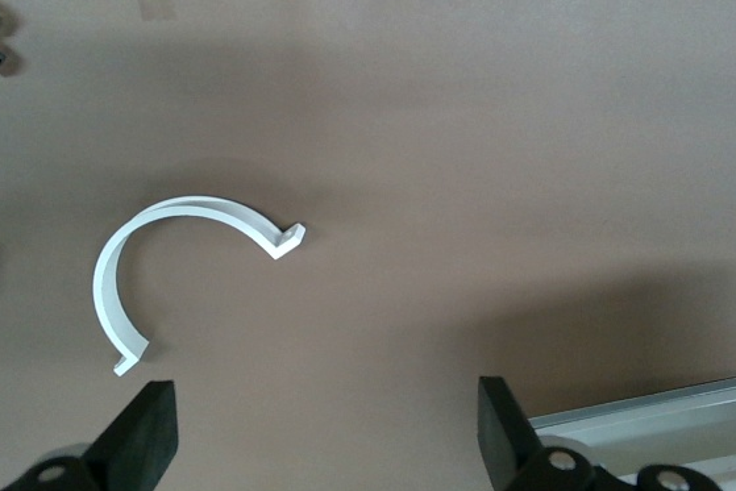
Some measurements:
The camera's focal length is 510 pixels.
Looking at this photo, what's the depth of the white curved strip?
approx. 0.377 m
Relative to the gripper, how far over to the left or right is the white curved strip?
left by 0.094 m
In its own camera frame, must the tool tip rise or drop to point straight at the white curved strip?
up
